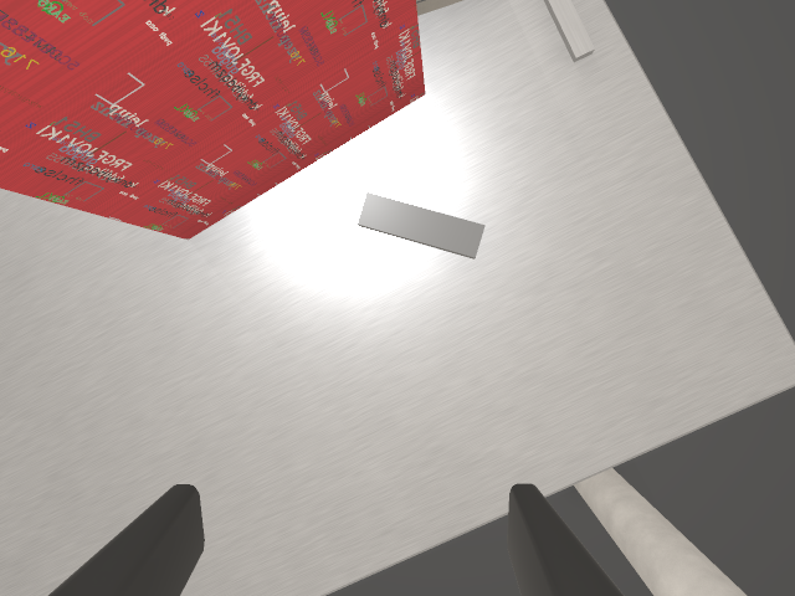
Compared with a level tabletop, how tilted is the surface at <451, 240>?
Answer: 0°
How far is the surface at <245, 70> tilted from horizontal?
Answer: 90°
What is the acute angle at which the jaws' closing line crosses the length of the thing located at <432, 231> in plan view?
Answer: 17°
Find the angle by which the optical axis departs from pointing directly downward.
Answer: 6°
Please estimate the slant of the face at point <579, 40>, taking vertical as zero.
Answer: 90°
